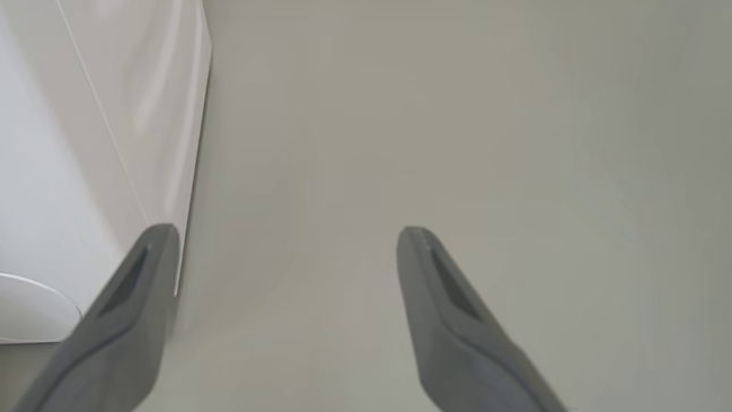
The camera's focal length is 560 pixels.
Question: how far point column 532, row 395 from point column 431, row 174
Report lengths in metres. Number only.
Answer: 0.525

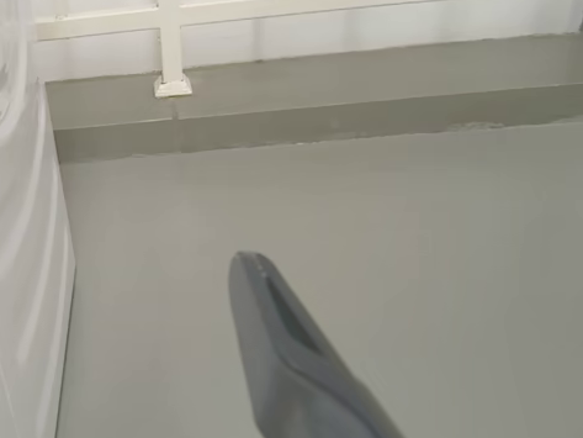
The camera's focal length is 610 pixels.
Question: how far point column 22, row 274 from point column 222, row 45
Report lengths in metres. Number only.
Answer: 0.932

